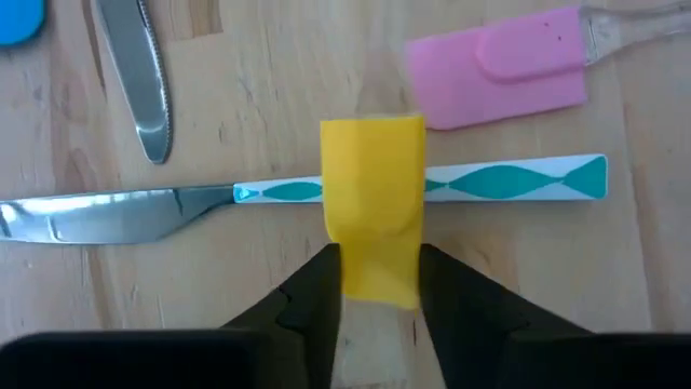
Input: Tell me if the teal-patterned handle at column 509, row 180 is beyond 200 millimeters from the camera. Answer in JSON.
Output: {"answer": false}
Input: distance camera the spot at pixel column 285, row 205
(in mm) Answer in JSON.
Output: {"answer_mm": 119}
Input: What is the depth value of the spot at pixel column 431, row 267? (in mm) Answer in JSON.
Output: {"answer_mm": 93}
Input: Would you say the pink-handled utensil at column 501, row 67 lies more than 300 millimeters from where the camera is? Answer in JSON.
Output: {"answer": false}
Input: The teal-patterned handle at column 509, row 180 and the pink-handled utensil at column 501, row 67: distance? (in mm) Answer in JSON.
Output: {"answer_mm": 37}
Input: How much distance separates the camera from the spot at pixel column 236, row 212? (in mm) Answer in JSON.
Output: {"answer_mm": 119}
